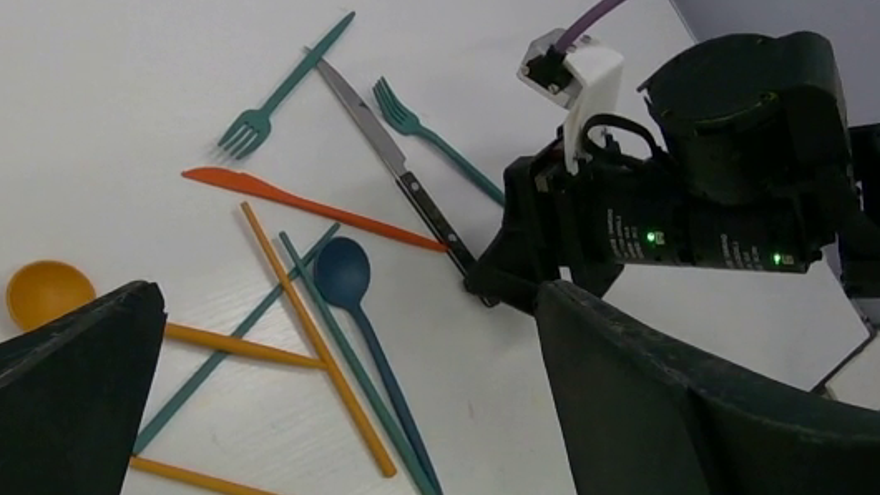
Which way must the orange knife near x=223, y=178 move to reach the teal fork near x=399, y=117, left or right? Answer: right
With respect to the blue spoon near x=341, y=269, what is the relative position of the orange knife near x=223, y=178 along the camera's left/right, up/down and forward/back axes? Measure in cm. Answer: 7.4 left, then 5.8 up, then 0.3 back
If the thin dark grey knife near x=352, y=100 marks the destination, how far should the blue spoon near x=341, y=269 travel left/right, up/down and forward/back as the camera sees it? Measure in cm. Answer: 0.5 right, then 12.0 up, then 6.8 forward
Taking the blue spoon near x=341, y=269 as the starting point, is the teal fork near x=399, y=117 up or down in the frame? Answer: up
